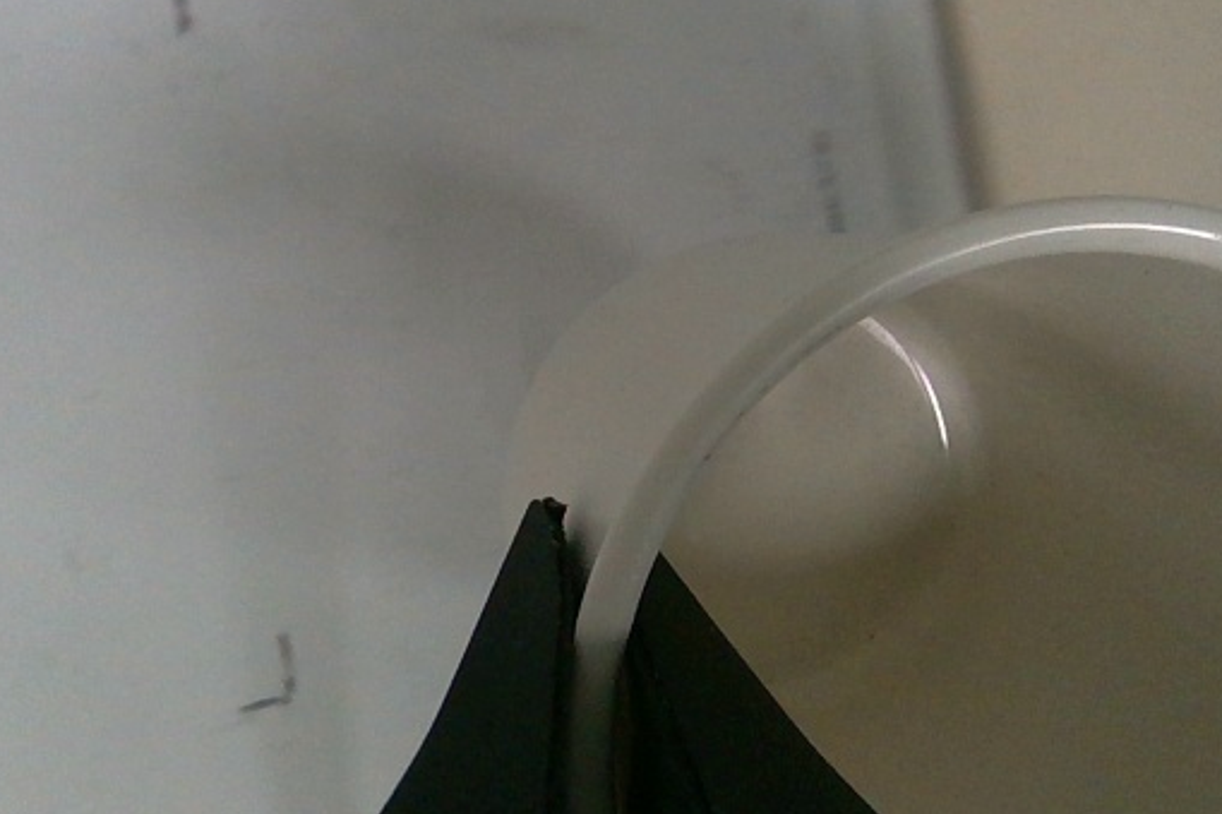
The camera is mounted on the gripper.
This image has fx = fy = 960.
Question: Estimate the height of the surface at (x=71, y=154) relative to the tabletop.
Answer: 0 mm

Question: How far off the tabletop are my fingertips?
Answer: 112 mm

